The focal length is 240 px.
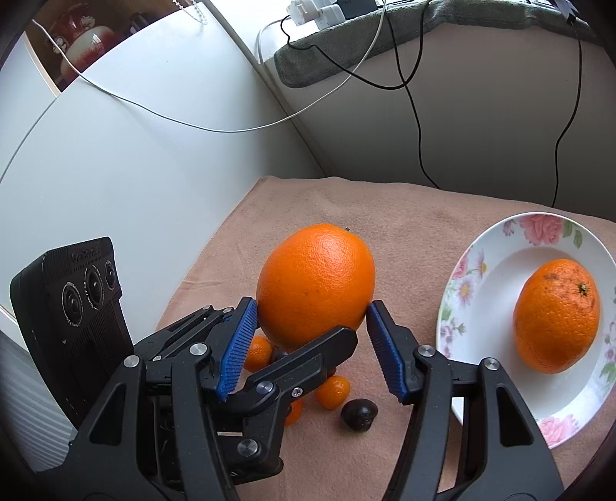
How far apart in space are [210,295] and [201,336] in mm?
206

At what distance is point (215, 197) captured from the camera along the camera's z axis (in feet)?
1.26

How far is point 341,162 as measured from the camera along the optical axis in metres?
0.49

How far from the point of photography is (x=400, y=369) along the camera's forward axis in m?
0.07

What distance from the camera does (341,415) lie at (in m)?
0.14

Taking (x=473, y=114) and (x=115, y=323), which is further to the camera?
(x=473, y=114)

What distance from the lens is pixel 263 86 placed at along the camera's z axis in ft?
1.29

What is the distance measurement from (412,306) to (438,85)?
282 millimetres

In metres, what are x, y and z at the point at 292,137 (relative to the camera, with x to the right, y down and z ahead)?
(-0.037, -0.230, 0.477)

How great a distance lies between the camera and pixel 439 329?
130mm

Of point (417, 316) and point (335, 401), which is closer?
point (335, 401)

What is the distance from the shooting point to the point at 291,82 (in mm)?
357

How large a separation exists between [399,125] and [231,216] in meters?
0.33

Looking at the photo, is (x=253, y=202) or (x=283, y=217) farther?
(x=253, y=202)

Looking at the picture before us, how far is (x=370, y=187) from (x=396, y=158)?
158mm

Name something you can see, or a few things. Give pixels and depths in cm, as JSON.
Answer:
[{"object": "peach cloth", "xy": [404, 216], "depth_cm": 23.2}]

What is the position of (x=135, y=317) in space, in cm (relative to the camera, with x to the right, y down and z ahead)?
(-28.5, 12.2, 29.9)

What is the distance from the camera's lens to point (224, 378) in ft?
0.21
